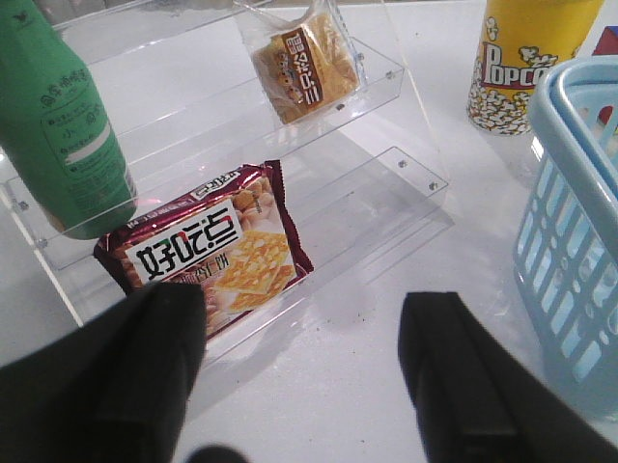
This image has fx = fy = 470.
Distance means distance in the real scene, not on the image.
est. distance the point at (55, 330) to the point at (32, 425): 40.1 cm.
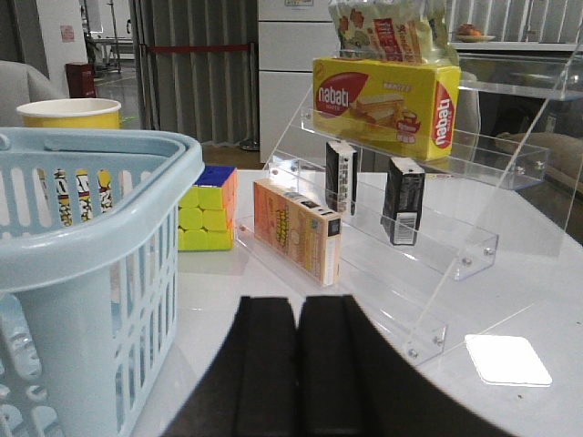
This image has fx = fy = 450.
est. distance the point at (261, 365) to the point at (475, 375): 35.6 cm.
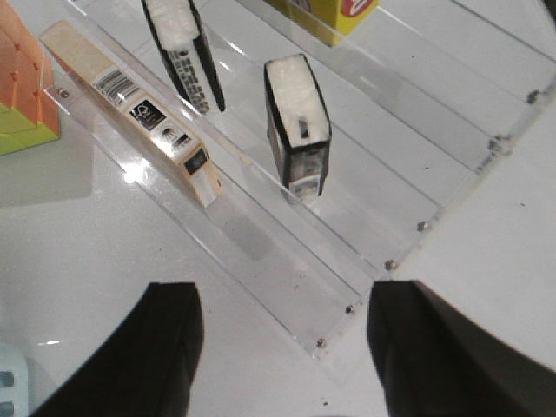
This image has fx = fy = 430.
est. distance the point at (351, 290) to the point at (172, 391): 25.7 cm.
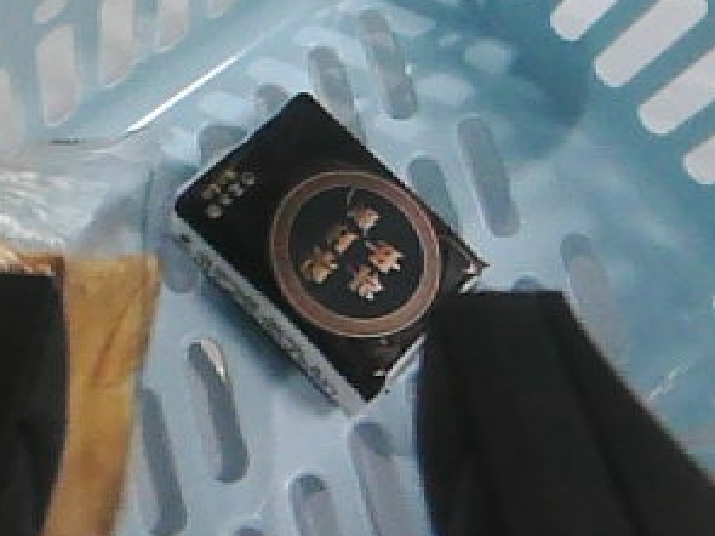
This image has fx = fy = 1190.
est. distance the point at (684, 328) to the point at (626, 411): 28.0 cm.
